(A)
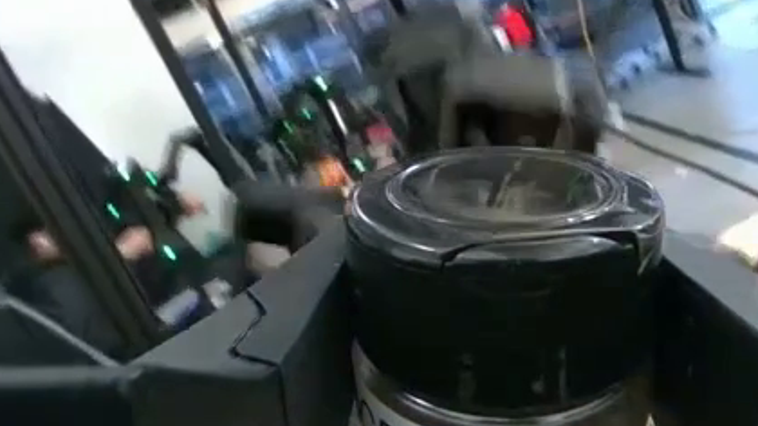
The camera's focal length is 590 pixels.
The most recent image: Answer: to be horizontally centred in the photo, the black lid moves left.
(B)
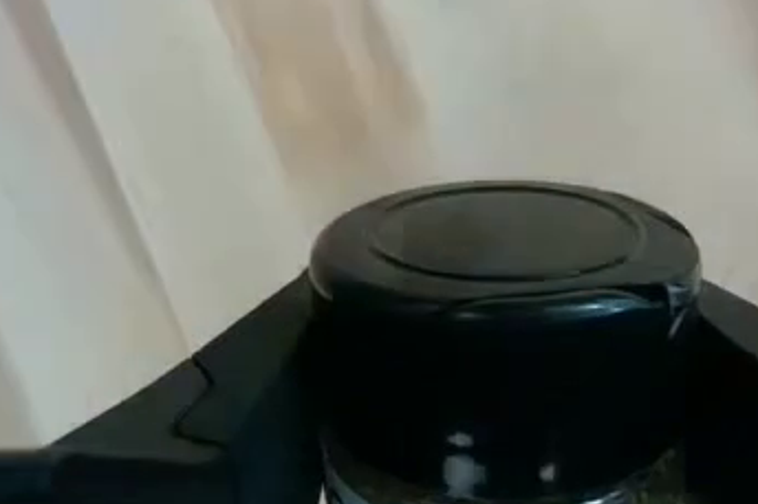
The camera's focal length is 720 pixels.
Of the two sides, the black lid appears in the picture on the right.
